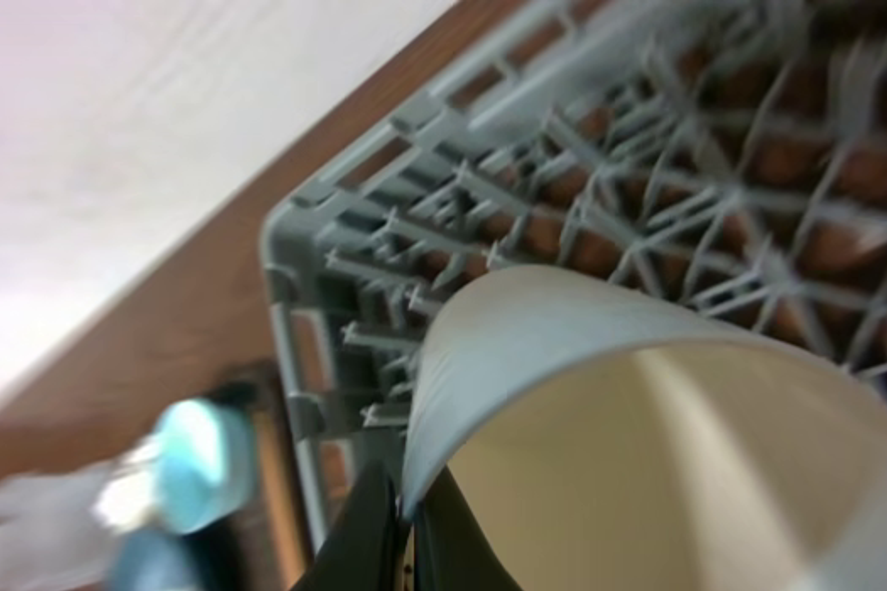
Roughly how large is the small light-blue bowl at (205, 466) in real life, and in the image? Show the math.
Actual size ≈ 11.2 cm
Edge pixels: (206, 401), (206, 525)
Size in pixels = 525 − 401 = 124 px
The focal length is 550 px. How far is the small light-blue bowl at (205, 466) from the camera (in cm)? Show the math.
Depth = focal length × actual size ÷ size in pixels = 550 × 11.2 ÷ 124 = 49.7 cm
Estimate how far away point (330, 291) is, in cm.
42.1
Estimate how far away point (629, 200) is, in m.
0.32
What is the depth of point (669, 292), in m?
0.30
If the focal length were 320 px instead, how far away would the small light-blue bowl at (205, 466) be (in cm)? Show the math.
Depth = focal length × actual size ÷ size in pixels = 320 × 11.2 ÷ 124 = 28.9 cm
